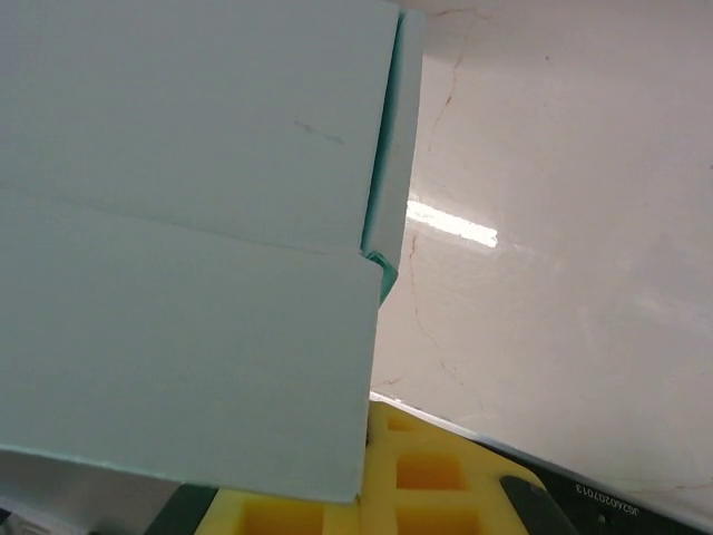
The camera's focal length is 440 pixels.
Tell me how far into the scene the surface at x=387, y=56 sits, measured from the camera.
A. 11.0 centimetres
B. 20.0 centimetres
A
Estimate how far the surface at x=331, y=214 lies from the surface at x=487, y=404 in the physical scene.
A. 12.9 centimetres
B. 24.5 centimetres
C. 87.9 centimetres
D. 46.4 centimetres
B
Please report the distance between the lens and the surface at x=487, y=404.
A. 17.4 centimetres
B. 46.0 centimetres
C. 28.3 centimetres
C
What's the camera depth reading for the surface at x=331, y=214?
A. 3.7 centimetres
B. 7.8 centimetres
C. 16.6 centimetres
B
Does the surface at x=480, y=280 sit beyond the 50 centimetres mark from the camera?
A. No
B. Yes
A
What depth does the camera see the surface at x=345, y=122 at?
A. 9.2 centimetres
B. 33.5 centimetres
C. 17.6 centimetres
A
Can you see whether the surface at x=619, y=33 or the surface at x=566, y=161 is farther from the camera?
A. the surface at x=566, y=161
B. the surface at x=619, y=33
A
